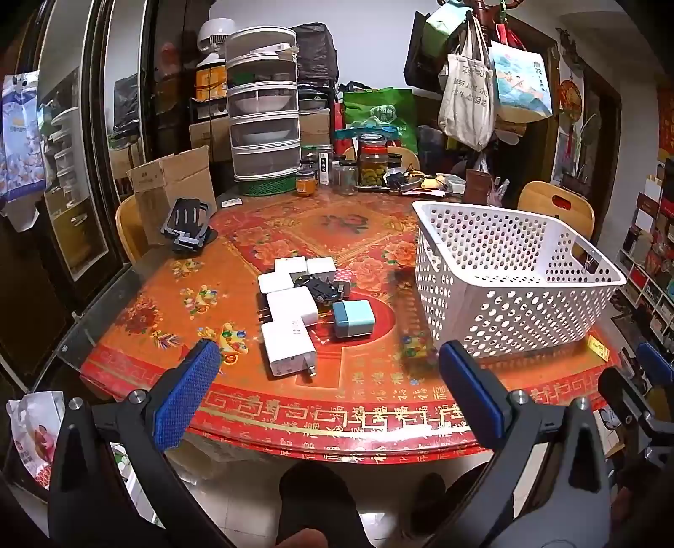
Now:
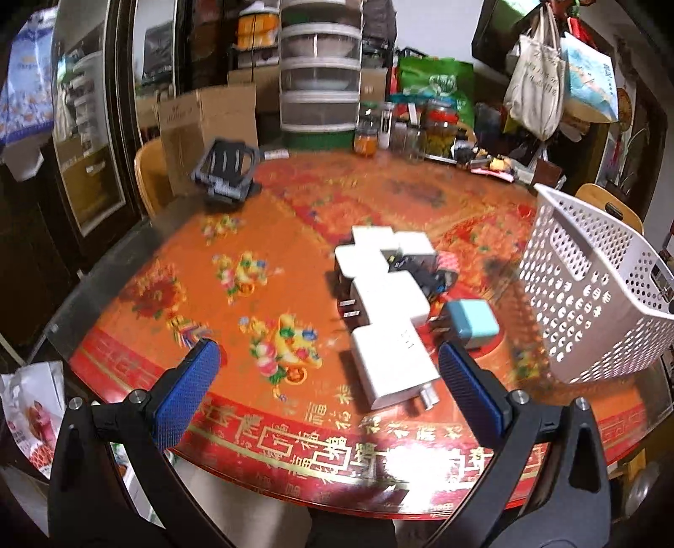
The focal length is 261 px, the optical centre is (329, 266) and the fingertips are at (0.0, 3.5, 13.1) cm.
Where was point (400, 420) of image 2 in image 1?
[298, 385]
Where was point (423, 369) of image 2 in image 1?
[303, 346]
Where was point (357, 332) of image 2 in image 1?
[263, 326]
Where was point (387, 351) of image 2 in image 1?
[280, 335]
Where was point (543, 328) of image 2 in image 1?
[428, 317]
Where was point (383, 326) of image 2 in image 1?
[281, 321]
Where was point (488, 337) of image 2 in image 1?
[366, 325]
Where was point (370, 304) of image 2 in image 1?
[274, 309]
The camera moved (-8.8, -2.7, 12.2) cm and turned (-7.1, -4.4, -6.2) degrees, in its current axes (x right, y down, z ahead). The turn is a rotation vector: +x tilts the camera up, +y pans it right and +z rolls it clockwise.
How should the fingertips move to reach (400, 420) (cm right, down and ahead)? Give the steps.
Same point in image 1: (298, 385)
Lens distortion: too large to triangulate
Depth by eye ≈ 18.6 cm
Right of the camera ≈ 6.0 cm
Down from the camera ≈ 12.9 cm
From the fingertips = (right, down, depth) − fingertips = (6.0, 12.9, 18.6) − (0.0, 3.5, 13.1) = (6.0, 9.4, 5.5) cm
Between the fingers? no
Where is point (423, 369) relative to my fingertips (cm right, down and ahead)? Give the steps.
Same point in image 1: (303, 346)
Lens distortion: too large to triangulate
Depth by eye ≈ 18.1 cm
Right of the camera ≈ 7.3 cm
Down from the camera ≈ 8.0 cm
From the fingertips = (right, down, depth) − fingertips = (7.3, 8.0, 18.1) − (0.0, 3.5, 13.1) = (7.3, 4.5, 5.0) cm
Between the fingers? no
